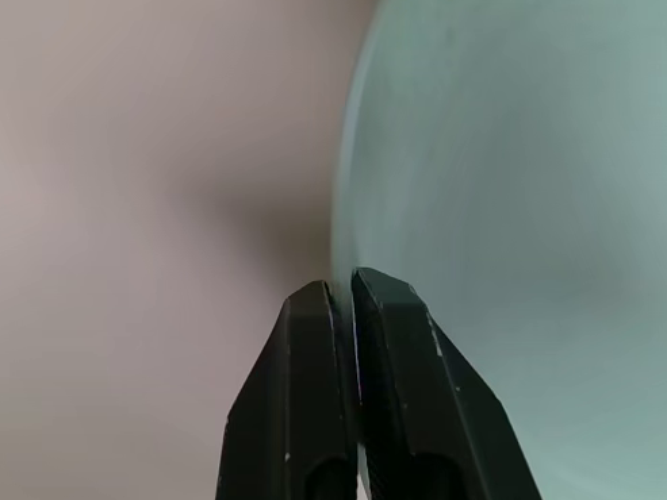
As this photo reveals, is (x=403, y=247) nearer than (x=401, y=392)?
No

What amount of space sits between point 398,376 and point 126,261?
0.086 m

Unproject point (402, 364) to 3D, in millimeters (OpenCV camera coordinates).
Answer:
(9, 15, 69)

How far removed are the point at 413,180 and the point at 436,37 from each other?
3.0 cm

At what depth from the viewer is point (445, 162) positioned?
11.8cm

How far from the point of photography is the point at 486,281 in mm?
121

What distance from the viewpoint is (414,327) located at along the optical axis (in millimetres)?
75

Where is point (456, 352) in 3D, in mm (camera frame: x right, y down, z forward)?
(17, 14, 73)

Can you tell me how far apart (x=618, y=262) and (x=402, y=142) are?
0.061m

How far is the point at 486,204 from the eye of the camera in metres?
0.121

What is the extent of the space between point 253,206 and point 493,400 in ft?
0.263

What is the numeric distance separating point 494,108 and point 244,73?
6.0cm

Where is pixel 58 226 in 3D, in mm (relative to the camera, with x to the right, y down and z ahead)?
(-67, -6, 125)

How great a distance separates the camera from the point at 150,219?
0.426 ft

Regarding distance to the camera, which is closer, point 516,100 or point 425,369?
point 425,369

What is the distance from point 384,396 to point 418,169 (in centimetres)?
6.0

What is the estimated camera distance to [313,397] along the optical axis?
0.065 m

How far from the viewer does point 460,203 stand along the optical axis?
11.9 centimetres

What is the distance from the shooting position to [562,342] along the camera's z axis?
0.408ft

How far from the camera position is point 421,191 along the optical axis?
0.380 feet
